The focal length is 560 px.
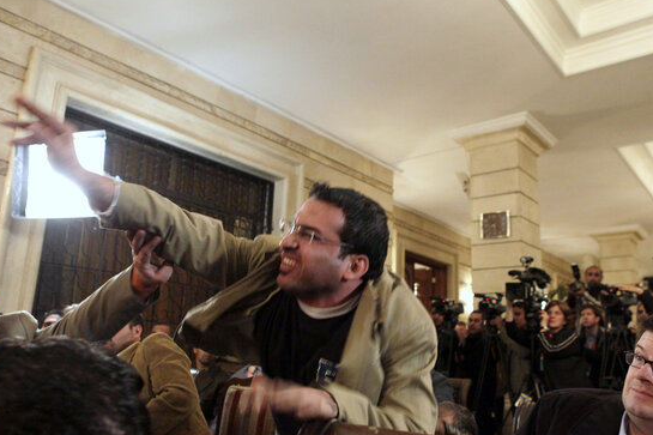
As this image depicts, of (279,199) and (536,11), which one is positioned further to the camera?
(279,199)

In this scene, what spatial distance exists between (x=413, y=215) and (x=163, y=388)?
797 centimetres

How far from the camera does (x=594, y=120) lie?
5758 millimetres

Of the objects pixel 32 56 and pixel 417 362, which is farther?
pixel 32 56

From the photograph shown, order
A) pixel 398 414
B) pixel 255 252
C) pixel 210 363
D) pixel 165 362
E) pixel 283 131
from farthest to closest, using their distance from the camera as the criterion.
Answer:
pixel 283 131 → pixel 210 363 → pixel 165 362 → pixel 255 252 → pixel 398 414

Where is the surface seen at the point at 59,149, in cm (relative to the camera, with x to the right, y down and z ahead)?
(-54, -14, 113)

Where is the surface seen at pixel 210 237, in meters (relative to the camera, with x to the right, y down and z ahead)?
(-0.28, 0.05, 1.34)

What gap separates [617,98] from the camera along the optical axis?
5.27 m

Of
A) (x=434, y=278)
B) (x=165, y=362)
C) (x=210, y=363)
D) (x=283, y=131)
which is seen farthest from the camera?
(x=434, y=278)

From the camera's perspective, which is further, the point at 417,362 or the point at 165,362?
the point at 165,362

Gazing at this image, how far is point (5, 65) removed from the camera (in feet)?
12.0

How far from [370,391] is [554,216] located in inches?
356

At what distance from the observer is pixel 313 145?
5.96 meters

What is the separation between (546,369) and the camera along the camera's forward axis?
12.4ft

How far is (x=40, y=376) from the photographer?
21.2 inches

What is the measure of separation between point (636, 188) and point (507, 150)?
3297 millimetres

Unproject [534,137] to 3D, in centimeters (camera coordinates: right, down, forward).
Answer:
(220, -84, 594)

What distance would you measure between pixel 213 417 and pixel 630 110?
484 cm

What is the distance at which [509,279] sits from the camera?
5405mm

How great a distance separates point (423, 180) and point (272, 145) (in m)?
3.15

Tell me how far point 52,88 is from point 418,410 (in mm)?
3588

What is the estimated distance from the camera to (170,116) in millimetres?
4639

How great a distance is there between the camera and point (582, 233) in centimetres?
1036
